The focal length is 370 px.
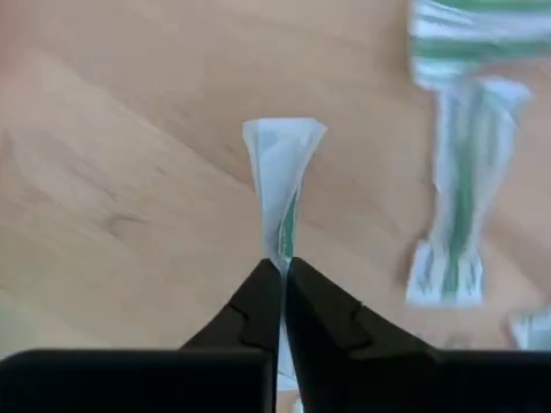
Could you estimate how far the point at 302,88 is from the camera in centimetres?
13.7

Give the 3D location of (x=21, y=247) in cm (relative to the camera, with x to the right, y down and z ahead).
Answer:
(-10.6, 1.7, 14.5)

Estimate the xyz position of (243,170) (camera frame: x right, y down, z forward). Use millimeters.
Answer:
(-13, -14, 143)

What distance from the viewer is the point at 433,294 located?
156 mm

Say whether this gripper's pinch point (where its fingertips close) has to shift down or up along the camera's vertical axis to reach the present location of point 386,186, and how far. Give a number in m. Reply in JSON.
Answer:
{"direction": "up", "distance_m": 0.026}

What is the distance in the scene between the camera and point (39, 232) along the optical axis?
14.4 centimetres

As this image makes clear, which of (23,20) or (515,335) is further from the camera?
(515,335)

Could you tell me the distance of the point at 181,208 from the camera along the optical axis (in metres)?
0.145

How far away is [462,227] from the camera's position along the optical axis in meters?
0.148

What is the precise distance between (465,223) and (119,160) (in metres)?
0.135

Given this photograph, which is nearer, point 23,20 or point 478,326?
point 23,20

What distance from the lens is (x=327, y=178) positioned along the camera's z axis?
0.143 meters

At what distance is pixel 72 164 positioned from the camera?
139 millimetres

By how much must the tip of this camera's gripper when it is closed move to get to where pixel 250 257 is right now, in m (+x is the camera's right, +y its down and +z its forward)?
(-0.011, 0.002, 0.041)

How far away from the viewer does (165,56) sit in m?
0.132

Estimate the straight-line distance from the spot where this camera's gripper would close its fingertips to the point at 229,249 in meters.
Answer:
0.044

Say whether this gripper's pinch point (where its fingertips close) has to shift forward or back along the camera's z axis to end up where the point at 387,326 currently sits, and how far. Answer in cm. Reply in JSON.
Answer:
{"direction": "back", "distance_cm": 4.3}

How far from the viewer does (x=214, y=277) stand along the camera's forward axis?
15.2 centimetres

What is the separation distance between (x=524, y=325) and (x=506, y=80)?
0.096 m

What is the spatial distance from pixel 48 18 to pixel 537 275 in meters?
0.208

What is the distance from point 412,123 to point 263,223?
66 mm

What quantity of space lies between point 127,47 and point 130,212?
62 mm

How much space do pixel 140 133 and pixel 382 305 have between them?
4.66 inches

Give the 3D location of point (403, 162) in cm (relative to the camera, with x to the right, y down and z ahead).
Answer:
(4.7, -1.6, 14.1)
